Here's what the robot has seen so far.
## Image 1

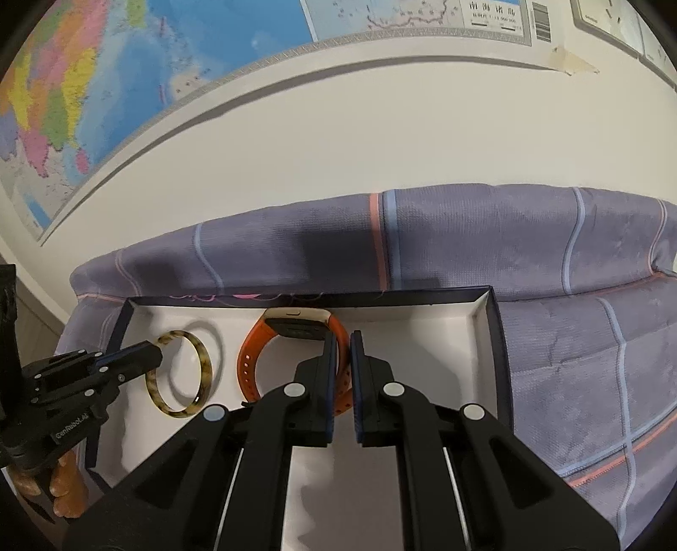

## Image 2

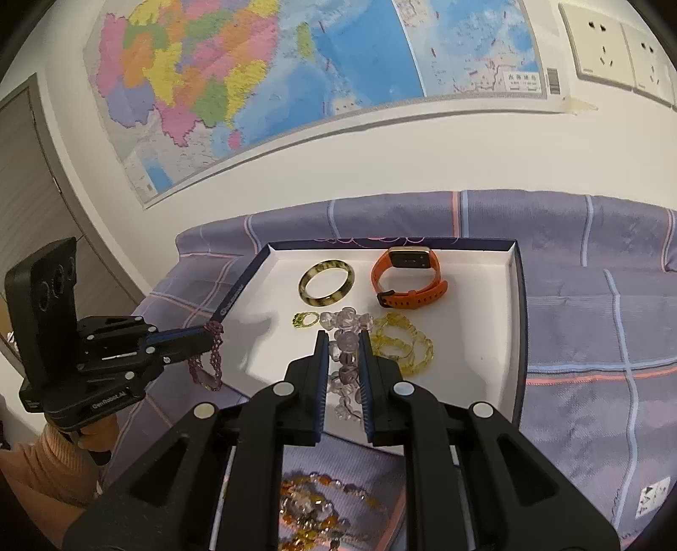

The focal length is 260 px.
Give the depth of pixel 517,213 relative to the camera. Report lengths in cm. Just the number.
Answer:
23
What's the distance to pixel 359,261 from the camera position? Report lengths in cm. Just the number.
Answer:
29
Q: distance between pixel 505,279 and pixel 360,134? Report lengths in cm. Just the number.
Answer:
22
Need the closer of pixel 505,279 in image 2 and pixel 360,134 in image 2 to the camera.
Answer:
pixel 505,279 in image 2
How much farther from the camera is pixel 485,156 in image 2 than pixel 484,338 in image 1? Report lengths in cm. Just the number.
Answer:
11
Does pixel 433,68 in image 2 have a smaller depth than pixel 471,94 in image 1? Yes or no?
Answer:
no
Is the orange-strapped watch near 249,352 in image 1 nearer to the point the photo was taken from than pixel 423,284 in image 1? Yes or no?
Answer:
yes
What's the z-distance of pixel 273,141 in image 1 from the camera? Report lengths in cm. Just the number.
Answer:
16
